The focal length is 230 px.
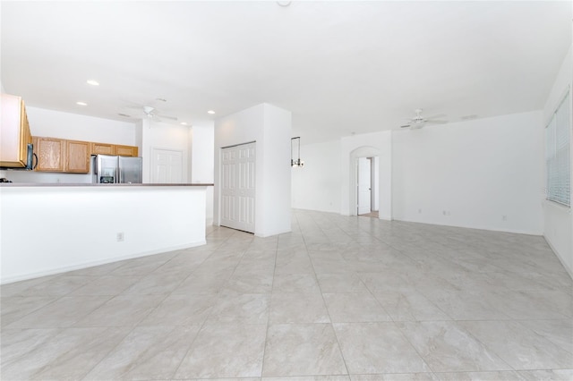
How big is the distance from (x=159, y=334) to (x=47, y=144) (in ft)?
19.3

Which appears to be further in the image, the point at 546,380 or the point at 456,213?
the point at 456,213

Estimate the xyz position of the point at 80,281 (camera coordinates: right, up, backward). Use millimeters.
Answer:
(-2350, -1035, -2662)

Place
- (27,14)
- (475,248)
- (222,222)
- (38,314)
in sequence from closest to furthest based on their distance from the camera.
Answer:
1. (38,314)
2. (27,14)
3. (475,248)
4. (222,222)

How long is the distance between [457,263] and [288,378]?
3069 mm

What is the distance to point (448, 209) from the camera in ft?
21.0

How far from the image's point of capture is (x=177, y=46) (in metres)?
2.85

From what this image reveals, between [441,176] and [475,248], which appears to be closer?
[475,248]

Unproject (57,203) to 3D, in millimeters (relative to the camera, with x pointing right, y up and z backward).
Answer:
(-2873, -163, -2936)

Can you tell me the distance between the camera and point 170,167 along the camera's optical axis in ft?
22.2

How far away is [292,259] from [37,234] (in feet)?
10.4

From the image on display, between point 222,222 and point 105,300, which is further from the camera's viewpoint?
point 222,222

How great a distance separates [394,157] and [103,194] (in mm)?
7254

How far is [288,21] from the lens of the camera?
7.88ft

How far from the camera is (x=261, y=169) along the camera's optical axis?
4879 millimetres

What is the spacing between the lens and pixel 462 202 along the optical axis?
6168 millimetres

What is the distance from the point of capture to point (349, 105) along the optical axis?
4.96 metres

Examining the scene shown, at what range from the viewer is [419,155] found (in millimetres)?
6867

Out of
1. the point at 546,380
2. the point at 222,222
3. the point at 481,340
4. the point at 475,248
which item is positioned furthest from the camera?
the point at 222,222

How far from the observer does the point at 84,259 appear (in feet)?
10.2

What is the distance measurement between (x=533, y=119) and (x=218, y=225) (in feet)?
25.8

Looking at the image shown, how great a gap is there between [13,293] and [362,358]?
10.9 ft

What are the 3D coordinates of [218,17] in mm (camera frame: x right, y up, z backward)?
(-681, 1744, -2354)
